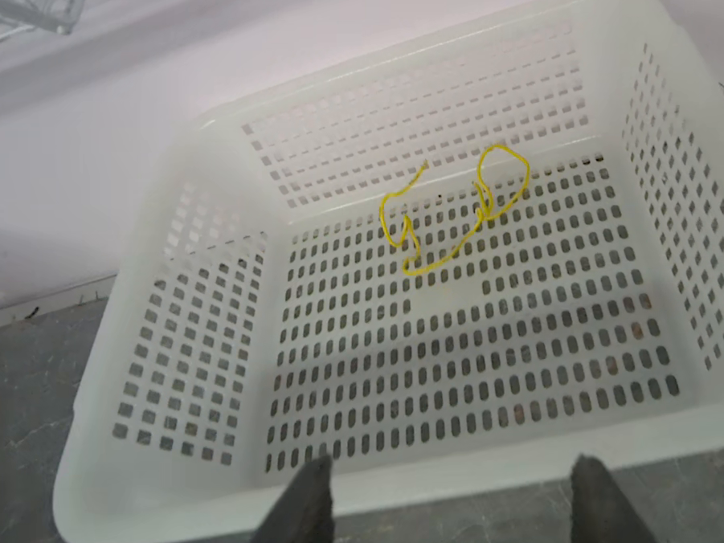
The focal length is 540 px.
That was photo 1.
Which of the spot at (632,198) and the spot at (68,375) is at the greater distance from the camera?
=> The spot at (68,375), it's more distant.
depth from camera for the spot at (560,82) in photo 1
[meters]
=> Roughly 0.349 m.
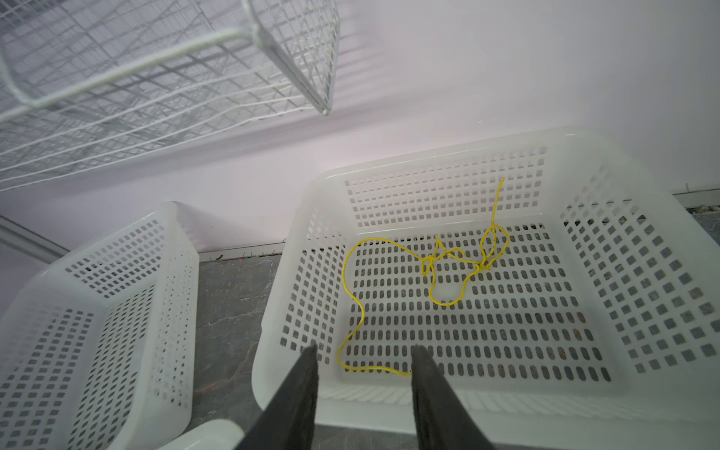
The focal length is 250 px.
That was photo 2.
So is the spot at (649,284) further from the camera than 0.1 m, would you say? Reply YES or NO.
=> YES
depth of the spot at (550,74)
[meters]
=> Around 0.247 m.
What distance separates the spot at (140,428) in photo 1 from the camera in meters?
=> About 0.330 m.
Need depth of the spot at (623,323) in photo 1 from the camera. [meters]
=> I'd estimate 0.305 m.
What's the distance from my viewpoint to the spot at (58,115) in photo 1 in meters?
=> About 0.423 m from the camera.
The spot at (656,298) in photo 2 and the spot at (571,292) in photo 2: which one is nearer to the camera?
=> The spot at (656,298) in photo 2 is nearer.
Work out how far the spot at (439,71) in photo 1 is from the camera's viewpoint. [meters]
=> Approximately 0.358 m.
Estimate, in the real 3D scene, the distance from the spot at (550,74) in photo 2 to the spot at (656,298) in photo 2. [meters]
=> Close to 0.206 m.
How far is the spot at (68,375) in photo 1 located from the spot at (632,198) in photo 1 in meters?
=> They're about 0.458 m apart.
